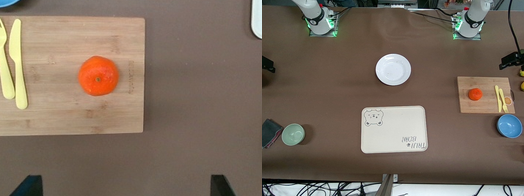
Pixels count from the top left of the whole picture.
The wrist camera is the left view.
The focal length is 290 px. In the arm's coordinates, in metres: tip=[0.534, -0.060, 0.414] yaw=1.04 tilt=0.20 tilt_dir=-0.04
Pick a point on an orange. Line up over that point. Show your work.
Orange: at (99, 75)
Going straight down, the gripper lands at: (120, 52)
Offset right in the image ~ -0.039 m
Offset up in the image ~ -0.029 m
Image right, in the arm's axes = (cos(yaw), sin(yaw)) = (cos(1.04), sin(1.04)) = (0.506, 0.862)
Image up, in the arm's axes = (-sin(yaw), cos(yaw)) = (-0.862, 0.506)
Move = offset right * image right + offset up * image up = -0.039 * (0.506, 0.862) + (-0.029) * (-0.862, 0.506) = (0.005, -0.048) m
Target = tip + move = (0.534, -0.060) + (0.005, -0.048) = (0.539, -0.108) m
Distance to move = sqrt(0.005**2 + (-0.048)**2) = 0.048 m
Lined up before the move (within 0.02 m)? 0.048 >= 0.02, so no
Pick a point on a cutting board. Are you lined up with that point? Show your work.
Cutting board: at (62, 107)
Going straight down, the gripper lands at: (120, 52)
Offset right in the image ~ -0.120 m
Offset up in the image ~ -0.106 m
Image right, in the arm's axes = (cos(yaw), sin(yaw)) = (cos(1.04), sin(1.04)) = (0.506, 0.862)
Image up, in the arm's axes = (-sin(yaw), cos(yaw)) = (-0.862, 0.506)
Move = offset right * image right + offset up * image up = -0.120 * (0.506, 0.862) + (-0.106) * (-0.862, 0.506) = (0.031, -0.157) m
Target = tip + move = (0.534, -0.060) + (0.031, -0.157) = (0.565, -0.217) m
Distance to move = sqrt(0.031**2 + (-0.157)**2) = 0.160 m
Lined up (within 0.02 m)? 0.160 >= 0.02, so no
